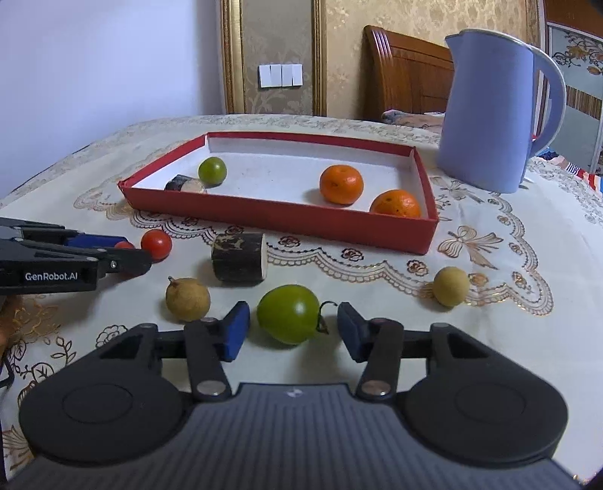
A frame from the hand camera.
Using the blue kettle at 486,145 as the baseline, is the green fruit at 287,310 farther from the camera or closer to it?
closer
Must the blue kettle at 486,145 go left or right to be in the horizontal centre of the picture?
left
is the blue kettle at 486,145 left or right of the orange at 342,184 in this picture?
right
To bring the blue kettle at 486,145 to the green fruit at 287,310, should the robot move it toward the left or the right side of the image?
left
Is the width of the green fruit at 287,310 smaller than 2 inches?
yes
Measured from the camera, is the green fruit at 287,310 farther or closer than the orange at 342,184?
closer
